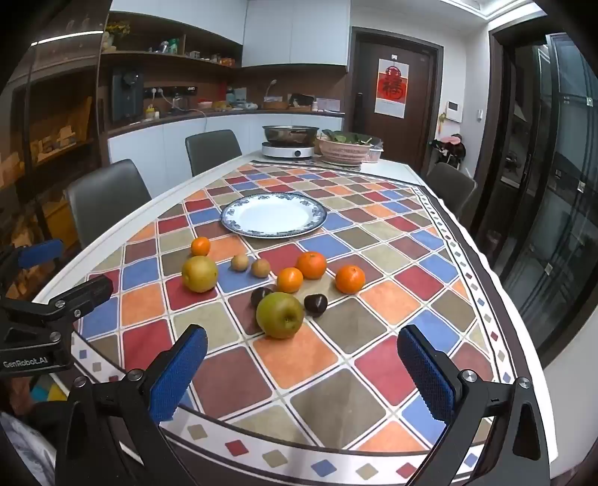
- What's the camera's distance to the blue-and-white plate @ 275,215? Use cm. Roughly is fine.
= 48
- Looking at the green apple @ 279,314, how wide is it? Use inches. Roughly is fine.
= 2
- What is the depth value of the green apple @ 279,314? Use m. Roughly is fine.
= 0.22
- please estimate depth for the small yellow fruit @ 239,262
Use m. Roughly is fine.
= 0.32
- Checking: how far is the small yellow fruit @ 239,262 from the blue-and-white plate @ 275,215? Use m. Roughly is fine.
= 0.19
